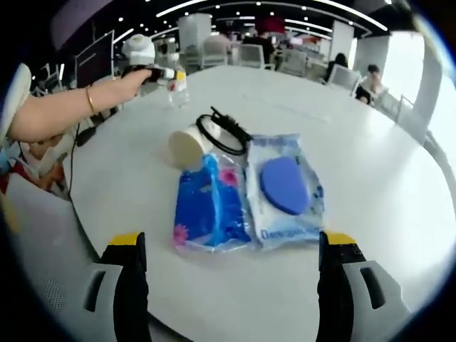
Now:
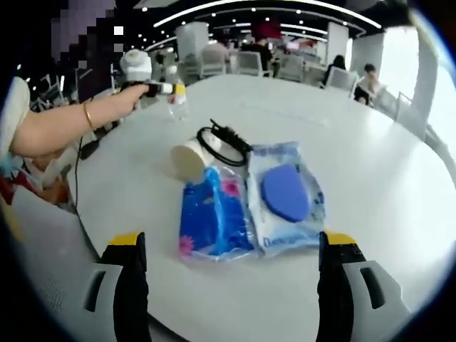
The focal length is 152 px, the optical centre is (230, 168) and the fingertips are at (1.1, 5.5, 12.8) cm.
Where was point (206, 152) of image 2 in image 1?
[205, 139]
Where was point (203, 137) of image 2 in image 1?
[202, 124]
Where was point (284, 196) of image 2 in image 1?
[283, 188]
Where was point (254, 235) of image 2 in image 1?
[251, 226]
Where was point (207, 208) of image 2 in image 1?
[204, 196]
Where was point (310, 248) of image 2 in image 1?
[309, 242]
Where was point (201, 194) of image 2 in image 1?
[199, 181]
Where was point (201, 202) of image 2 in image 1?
[198, 190]
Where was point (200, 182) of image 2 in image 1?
[198, 170]
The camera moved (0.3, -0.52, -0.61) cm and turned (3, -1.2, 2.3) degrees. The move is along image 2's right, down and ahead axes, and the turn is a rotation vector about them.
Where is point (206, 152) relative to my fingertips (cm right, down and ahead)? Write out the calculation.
In image 1: (205, 139)
Lens distortion: small
With the camera's turn undone = (205, 139) rotated by (-3, 1.2, -2.3) degrees = (207, 148)
Parallax in y = 148 - 152 = -4 px, too small to triangulate
Estimated depth ≈ 24.0 cm
Right of the camera = (x - centre x) × depth / focal length = (206 - 230) × 24.0 / 152 = -3.8 cm
Down from the camera = (y - centre y) × depth / focal length = (152 - 168) × 24.0 / 152 = -2.5 cm
From the fingertips = (right, down, depth) - fingertips = (-3.8, -2.5, 24.0) - (1.1, 5.5, 12.8) = (-4.9, -8.0, 11.2) cm
Between the fingers? no
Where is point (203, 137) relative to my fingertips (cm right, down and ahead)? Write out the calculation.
In image 1: (202, 124)
Lens distortion: small
With the camera's turn undone = (202, 124) rotated by (-3, 1.2, -2.3) degrees = (204, 134)
Parallax in y = 134 - 137 = -3 px, too small to triangulate
Estimated depth ≈ 25.8 cm
Right of the camera ≈ -4.8 cm
Down from the camera ≈ -5.3 cm
From the fingertips = (right, down, depth) - fingertips = (-4.8, -5.3, 25.8) - (1.1, 5.5, 12.8) = (-5.9, -10.8, 13.0) cm
Between the fingers? no
